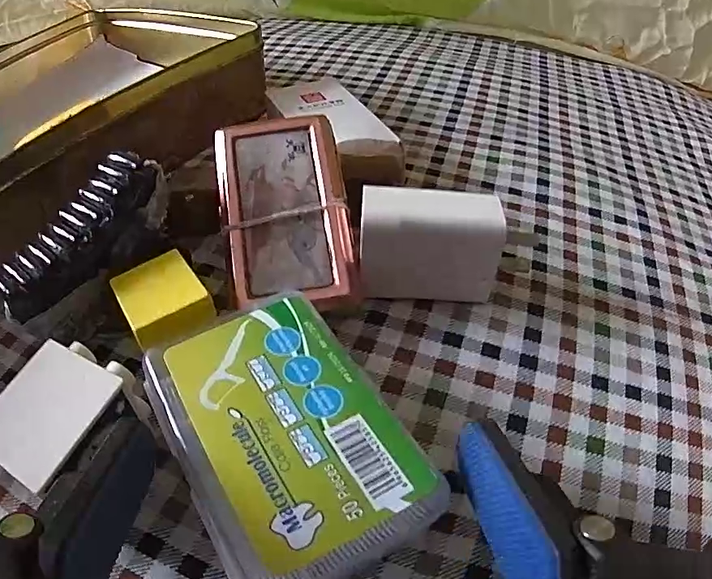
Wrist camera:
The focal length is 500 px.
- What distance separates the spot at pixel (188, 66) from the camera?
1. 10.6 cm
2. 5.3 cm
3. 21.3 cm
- 3
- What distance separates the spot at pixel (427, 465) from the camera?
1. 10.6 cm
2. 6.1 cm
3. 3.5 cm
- 1
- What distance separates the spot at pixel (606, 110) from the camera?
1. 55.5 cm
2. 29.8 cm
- 2
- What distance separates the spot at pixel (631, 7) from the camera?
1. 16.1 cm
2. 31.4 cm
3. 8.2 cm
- 2
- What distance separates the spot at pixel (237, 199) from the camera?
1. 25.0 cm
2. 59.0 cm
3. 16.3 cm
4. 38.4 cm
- 3
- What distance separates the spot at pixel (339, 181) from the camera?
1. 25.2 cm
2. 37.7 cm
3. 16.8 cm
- 3
